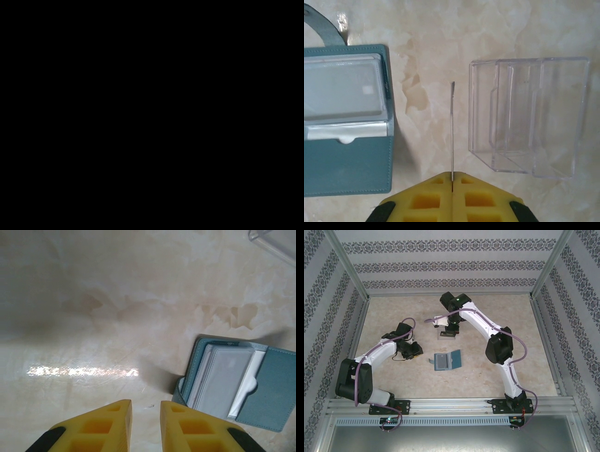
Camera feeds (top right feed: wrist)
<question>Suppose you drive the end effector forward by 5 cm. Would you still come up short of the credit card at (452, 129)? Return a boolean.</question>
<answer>true</answer>
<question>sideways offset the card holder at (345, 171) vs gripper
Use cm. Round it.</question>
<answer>11 cm left</answer>
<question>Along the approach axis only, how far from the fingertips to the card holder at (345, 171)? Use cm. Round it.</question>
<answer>7 cm</answer>
